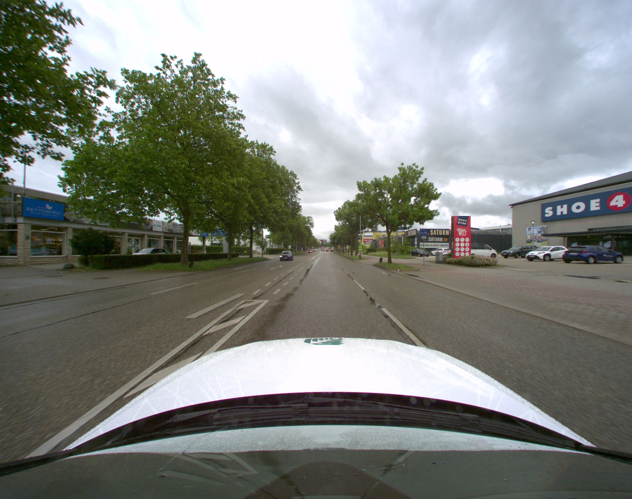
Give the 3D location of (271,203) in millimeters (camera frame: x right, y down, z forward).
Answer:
(-5967, -5345, 28745)

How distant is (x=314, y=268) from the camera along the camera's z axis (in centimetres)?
1893

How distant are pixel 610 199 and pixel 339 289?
48.1m

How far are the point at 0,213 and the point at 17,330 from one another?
24050 millimetres

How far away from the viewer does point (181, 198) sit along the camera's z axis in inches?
748

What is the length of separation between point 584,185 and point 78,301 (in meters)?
61.5

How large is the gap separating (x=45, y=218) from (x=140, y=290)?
764 inches

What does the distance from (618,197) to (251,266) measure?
1959 inches

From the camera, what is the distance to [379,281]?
11023 millimetres

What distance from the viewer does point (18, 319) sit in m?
5.57

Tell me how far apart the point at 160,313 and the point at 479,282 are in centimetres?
1155

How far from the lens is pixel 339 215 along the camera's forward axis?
1650 inches

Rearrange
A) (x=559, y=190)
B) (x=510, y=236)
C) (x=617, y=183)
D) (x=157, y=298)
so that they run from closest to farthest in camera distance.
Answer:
(x=157, y=298)
(x=617, y=183)
(x=559, y=190)
(x=510, y=236)

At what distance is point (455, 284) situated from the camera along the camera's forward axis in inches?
382

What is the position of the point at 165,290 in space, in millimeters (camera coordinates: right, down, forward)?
(-6191, 1672, 9444)

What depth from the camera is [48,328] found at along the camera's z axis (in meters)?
4.90

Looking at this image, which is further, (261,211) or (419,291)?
(261,211)

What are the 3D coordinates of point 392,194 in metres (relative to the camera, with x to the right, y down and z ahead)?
(5.86, -4.28, 19.20)

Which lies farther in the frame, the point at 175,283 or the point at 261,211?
the point at 261,211

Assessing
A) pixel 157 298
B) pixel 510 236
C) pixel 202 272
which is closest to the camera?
pixel 157 298

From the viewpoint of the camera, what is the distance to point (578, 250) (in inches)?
765

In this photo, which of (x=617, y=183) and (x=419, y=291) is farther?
(x=617, y=183)

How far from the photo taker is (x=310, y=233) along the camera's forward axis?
243 feet
